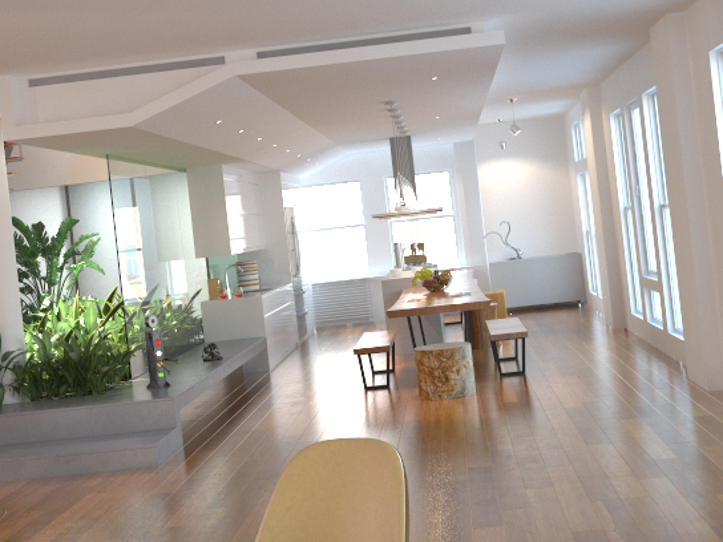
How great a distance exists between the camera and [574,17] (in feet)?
26.4

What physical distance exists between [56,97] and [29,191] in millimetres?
5792

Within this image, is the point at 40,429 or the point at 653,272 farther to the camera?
the point at 653,272

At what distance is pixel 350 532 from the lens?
3776mm

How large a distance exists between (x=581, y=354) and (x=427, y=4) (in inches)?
205

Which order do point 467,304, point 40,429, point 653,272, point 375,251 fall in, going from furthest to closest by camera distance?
point 375,251 → point 653,272 → point 467,304 → point 40,429

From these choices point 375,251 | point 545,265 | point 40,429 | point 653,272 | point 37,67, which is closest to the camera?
point 37,67

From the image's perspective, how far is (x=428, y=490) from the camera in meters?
6.31

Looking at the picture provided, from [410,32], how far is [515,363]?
4.25 metres

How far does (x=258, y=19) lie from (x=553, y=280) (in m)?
10.4

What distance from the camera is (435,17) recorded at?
7.45 metres

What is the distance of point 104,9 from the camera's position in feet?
20.1

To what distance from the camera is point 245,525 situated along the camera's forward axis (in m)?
6.00

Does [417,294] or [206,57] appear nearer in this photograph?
[206,57]

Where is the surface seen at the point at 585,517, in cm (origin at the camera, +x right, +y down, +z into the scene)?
(102, 112, 543)

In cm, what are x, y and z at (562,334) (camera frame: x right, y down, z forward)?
(224, 70, 1316)

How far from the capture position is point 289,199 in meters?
15.8

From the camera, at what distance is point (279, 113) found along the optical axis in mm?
10351

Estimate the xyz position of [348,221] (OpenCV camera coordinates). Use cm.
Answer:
(-19, -76, 1789)

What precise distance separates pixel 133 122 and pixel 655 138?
4.83m

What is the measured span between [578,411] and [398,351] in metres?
4.83

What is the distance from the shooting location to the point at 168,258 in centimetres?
1157

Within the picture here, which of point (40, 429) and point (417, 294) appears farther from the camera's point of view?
point (417, 294)
